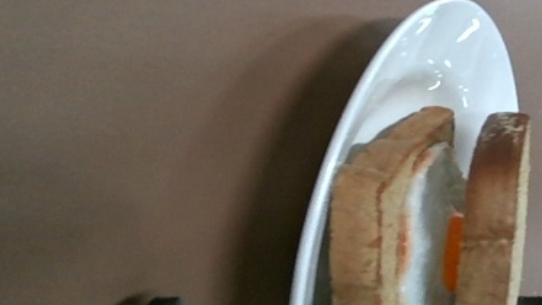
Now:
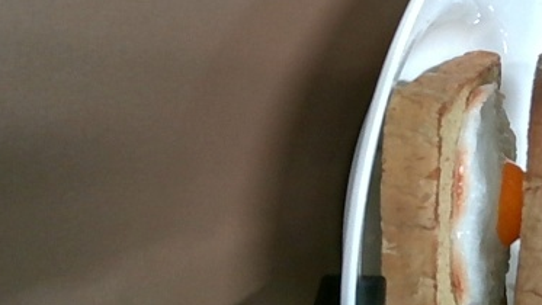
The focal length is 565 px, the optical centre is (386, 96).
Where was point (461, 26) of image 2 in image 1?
[419, 86]
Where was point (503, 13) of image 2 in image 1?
[457, 73]
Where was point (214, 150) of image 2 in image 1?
[193, 234]
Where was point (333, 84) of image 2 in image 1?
[298, 158]
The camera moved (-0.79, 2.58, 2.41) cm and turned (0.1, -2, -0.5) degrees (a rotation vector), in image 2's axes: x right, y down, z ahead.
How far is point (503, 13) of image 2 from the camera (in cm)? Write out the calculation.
Same point in image 1: (457, 73)
Lens distortion: small
Without the rotation = (457, 73) rotated by (-0.1, 2, 0.5) degrees = (477, 75)
Disparity in y = 75 - 13 = 62 px
Pixels from centre = 75 - 96 = -21 px
Depth = (focal length * move down - pixels from centre * move ahead) / disparity = (565 * 2.58 - (-21) * 2.41) / 62 = (1457.7 - (-50.61)) / 62 = 1508.31 / 62 = 24.3 cm
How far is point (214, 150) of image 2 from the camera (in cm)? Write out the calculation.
Same point in image 1: (193, 234)
Lens distortion: small
Without the rotation = (193, 234) rotated by (-0.1, 2, 0.5) degrees = (214, 232)
Disparity in y = 232 - 150 = 82 px
Pixels from centre = 232 - 96 = 136 px
Depth = (focal length * move down - pixels from centre * move ahead) / disparity = (565 * 2.58 - 136 * 2.41) / 82 = (1457.7 - 327.76) / 82 = 1129.94 / 82 = 13.8 cm
